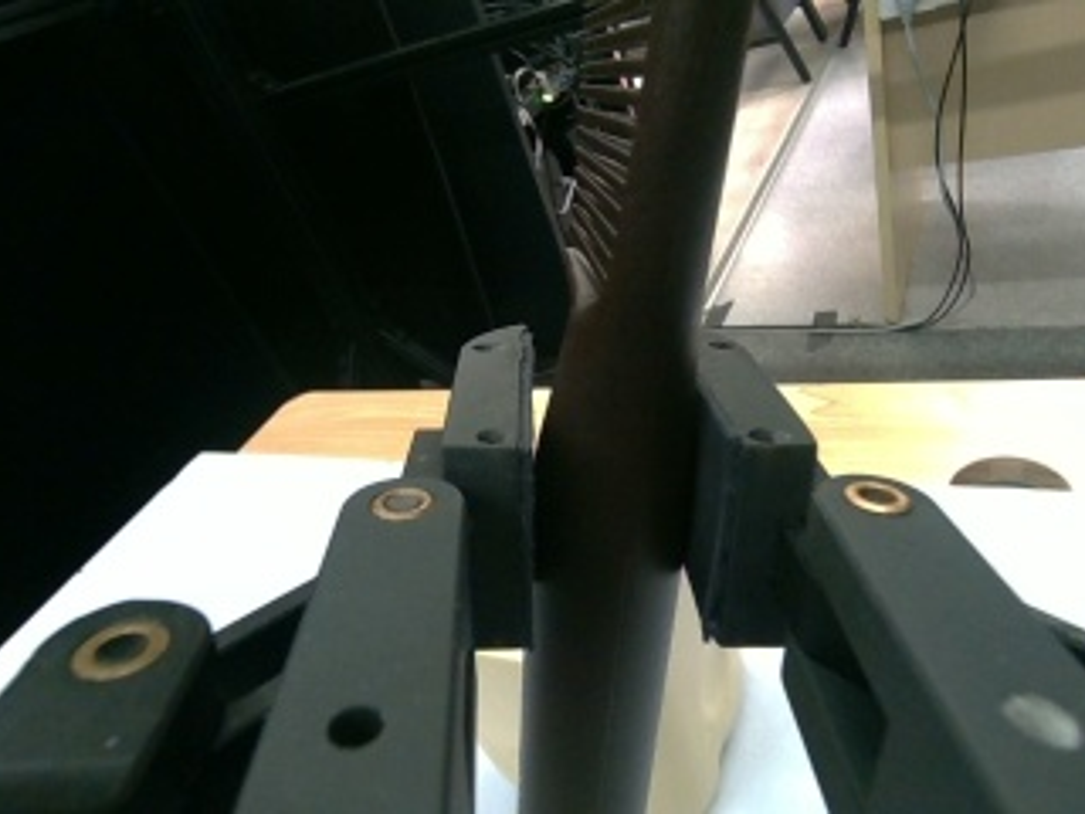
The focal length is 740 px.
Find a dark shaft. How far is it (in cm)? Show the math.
Pixel: (618, 439)
Edges: (555, 397), (693, 413)
Size in the image = sqrt((693 - 555)^2 + (413 - 397)^2) = 139 px
Physical size ≈ 1.7 cm
Depth = focal length * physical size / size in the image = 740 * 1.7 / 139 = 9.1 cm
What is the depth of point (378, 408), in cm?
59.1
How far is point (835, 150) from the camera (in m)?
2.313
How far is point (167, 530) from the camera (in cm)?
50.6
